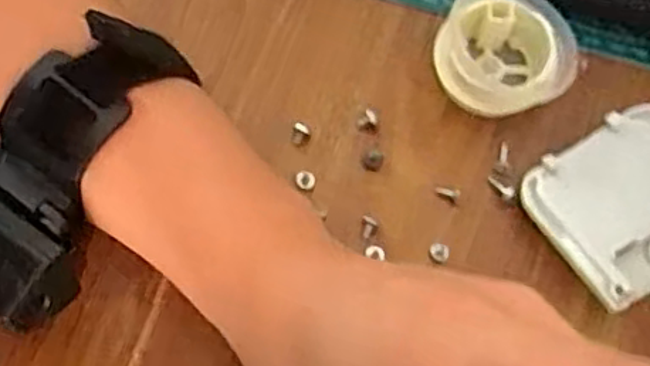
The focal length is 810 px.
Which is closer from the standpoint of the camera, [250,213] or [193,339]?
[250,213]

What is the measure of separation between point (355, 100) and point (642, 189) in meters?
0.114

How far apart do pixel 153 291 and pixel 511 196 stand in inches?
5.58

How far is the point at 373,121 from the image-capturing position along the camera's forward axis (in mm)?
328

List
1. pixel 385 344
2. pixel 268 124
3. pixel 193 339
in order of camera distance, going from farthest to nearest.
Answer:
pixel 268 124 → pixel 193 339 → pixel 385 344

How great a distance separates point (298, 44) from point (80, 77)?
0.106 m

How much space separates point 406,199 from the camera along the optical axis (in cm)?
32.3

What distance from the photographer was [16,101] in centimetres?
26.7

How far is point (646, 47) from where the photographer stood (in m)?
0.344

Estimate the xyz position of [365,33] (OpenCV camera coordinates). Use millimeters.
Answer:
(16, -62, 342)

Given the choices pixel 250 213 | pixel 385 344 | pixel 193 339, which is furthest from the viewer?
pixel 193 339

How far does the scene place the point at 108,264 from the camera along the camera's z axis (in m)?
0.302

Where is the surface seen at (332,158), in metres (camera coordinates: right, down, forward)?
(0.003, -0.010, 0.325)

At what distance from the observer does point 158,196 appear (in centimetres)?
25.7

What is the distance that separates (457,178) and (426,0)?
0.078m

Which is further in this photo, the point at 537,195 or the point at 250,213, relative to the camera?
the point at 537,195

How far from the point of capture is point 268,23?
34.3cm

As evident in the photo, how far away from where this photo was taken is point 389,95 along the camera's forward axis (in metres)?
0.334

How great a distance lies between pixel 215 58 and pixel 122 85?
7.5cm

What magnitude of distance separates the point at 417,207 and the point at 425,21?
3.14 inches

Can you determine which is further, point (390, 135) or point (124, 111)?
point (390, 135)

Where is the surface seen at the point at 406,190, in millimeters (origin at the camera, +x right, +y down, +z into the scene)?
(32, 3, 324)

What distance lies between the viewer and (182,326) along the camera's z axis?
29.8cm
